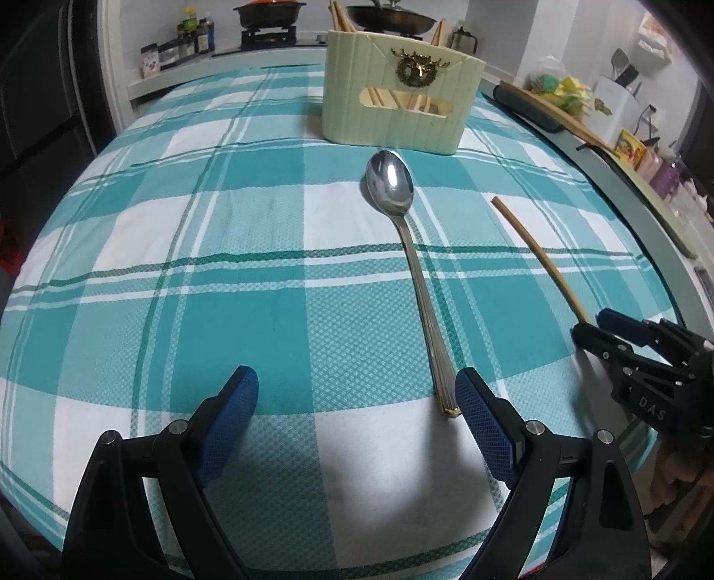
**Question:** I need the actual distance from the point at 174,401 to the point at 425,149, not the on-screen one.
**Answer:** about 31.2 cm

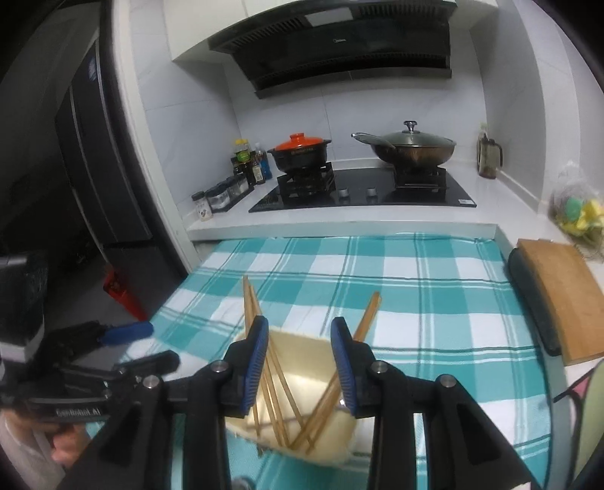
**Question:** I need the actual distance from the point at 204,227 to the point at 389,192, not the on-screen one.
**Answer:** about 64.5 cm

